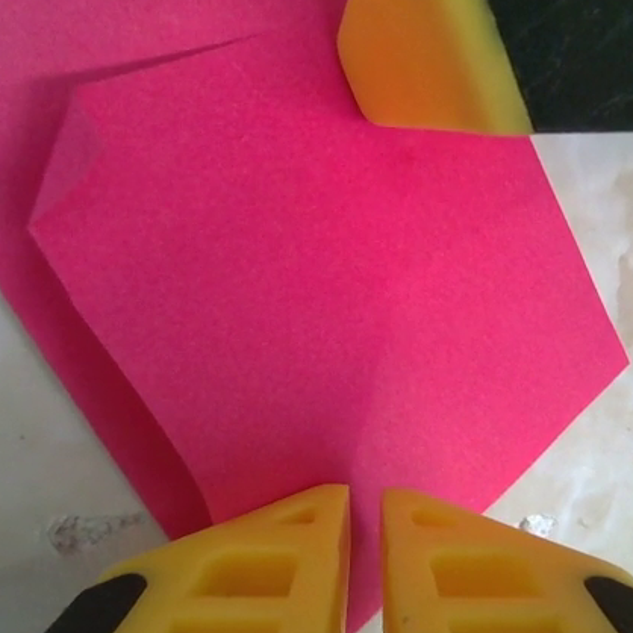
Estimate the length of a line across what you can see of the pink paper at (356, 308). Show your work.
True size ≈ 9.2 cm
Endpoints: (193, 57), (485, 506)
Size in pixels = √((485 − 193)² + (506 − 57)²) = 536 px
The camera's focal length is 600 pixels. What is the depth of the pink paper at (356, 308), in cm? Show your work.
Depth = focal length × true size / size in pixels = 600 × 9.2 / 536 = 10.3 cm
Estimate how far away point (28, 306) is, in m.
0.08
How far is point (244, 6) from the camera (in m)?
0.09
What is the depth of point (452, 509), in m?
0.08
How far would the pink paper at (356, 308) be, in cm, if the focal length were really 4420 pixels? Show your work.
Depth = focal length × true size / size in pixels = 4420 × 9.2 / 536 = 75.9 cm
